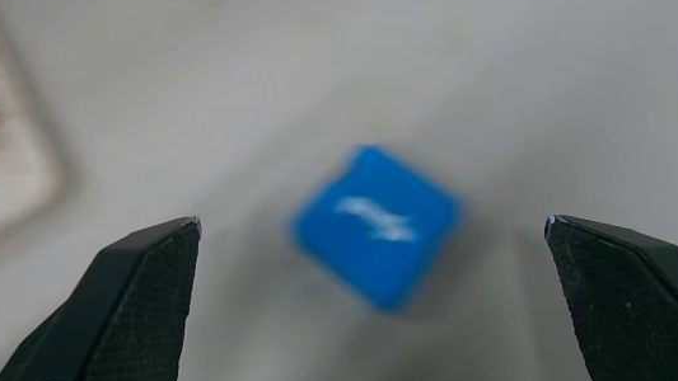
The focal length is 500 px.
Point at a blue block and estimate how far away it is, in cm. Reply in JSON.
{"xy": [377, 225], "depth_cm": 11.7}
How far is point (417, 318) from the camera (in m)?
0.121
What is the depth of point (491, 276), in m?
0.123
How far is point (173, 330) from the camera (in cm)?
8.5
